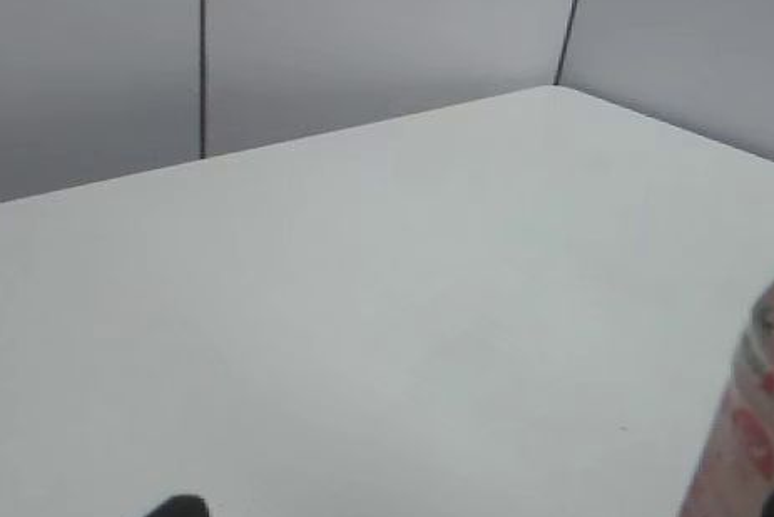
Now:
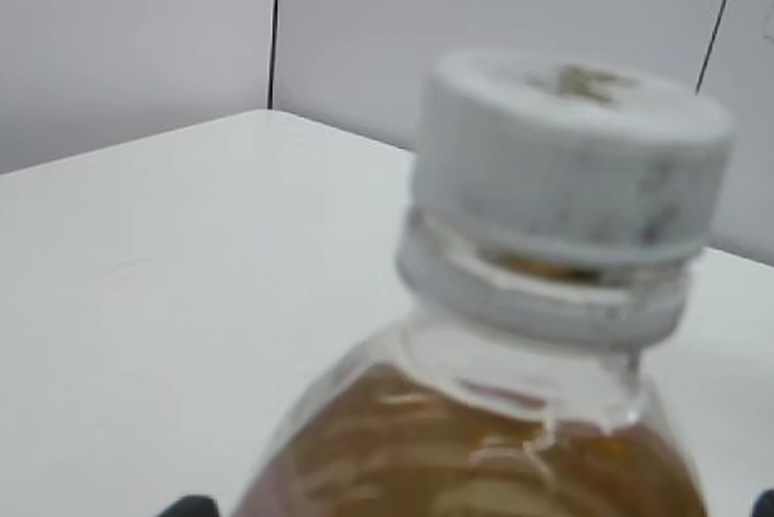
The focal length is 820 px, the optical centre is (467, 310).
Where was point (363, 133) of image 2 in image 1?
[640, 110]
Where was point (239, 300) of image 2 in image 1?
[551, 240]
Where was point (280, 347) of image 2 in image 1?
[588, 280]
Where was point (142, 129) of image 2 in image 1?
[452, 97]
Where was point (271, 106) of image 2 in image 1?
[558, 83]
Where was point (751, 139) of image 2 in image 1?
out of view
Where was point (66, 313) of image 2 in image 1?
[424, 236]
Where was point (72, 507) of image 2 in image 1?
[453, 372]
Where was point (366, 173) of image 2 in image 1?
[647, 145]
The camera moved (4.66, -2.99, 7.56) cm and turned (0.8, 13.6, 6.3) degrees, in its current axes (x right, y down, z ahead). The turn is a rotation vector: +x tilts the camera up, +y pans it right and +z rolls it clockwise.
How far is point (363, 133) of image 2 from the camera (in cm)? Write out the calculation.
Match in image 1: (640, 110)
Lens distortion: small
Corrected for the turn = (640, 110) rotated by (-0.8, -13.6, -6.3) degrees = (421, 119)
Disparity in x = 421 - 363 = 58 px
Pixels from centre = 421 - 467 = -46 px
Depth = (focal length * move right - pixels from centre * move ahead) / disparity = (820 * 4.66 - (-46) * 7.56) / 58 = (3821.2 - (-347.76)) / 58 = 4168.96 / 58 = 71.9 cm
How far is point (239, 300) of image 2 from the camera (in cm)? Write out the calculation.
Match in image 1: (551, 240)
Lens distortion: small
Corrected for the turn = (551, 240) rotated by (-0.8, -13.6, -6.3) degrees = (348, 253)
Disparity in x = 348 - 239 = 109 px
Pixels from centre = 348 - 467 = -119 px
Depth = (focal length * move right - pixels from centre * move ahead) / disparity = (820 * 4.66 - (-119) * 7.56) / 109 = (3821.2 - (-899.64)) / 109 = 4720.84 / 109 = 43.3 cm
